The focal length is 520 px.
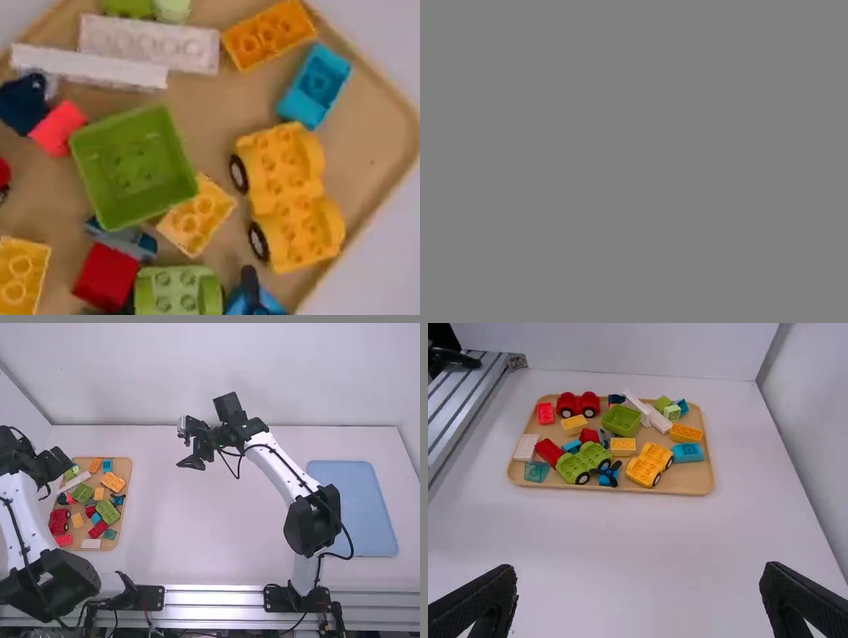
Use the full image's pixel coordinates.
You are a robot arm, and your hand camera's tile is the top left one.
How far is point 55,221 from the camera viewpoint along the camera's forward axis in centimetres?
34.5

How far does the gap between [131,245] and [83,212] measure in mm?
43

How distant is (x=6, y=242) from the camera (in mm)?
316

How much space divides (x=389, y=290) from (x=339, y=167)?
0.098 metres

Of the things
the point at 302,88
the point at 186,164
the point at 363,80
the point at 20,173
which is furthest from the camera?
the point at 363,80

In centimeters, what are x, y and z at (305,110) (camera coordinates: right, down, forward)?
(6.7, -3.3, 37.0)

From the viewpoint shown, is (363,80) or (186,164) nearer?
(186,164)

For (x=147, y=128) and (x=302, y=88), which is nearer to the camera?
(x=147, y=128)

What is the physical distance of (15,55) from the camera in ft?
1.018

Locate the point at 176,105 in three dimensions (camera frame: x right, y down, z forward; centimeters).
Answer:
(-2.4, -3.7, 36.9)

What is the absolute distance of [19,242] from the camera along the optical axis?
0.316 metres

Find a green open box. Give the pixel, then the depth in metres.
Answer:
[134,167], 0.335 metres

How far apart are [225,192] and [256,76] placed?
0.088 meters

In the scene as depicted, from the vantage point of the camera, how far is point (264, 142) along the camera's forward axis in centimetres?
35.8

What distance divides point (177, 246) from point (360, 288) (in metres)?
0.140

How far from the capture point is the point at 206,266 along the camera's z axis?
36.3 centimetres

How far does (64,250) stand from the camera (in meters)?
0.344

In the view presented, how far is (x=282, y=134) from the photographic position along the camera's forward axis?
1.189 feet
